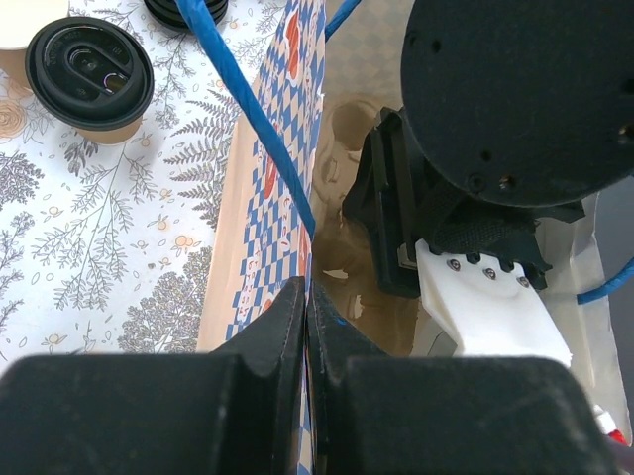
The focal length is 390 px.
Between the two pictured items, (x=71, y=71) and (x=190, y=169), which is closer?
(x=71, y=71)

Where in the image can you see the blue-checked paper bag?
(253, 198)

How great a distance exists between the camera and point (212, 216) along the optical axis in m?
0.401

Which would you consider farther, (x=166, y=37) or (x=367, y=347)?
(x=166, y=37)

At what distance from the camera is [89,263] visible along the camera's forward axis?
36.0 cm

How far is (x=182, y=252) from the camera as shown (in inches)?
15.20

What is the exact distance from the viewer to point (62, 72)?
283 mm

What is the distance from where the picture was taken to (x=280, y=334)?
3.53 inches

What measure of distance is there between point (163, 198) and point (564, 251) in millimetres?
342

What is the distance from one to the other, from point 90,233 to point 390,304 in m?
0.283

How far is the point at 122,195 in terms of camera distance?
37.9 centimetres

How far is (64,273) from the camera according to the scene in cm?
35.3

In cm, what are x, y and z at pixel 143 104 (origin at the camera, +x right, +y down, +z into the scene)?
(-13.4, -11.0, 31.1)

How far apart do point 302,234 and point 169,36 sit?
38.6 cm

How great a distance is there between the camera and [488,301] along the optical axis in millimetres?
158

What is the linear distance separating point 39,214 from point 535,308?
1.311 ft

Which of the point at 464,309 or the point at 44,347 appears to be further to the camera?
the point at 44,347

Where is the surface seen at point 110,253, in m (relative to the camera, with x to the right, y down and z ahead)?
(-0.189, 0.012, 0.367)

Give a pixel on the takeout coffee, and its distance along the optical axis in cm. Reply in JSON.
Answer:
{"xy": [89, 69], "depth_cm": 29.1}
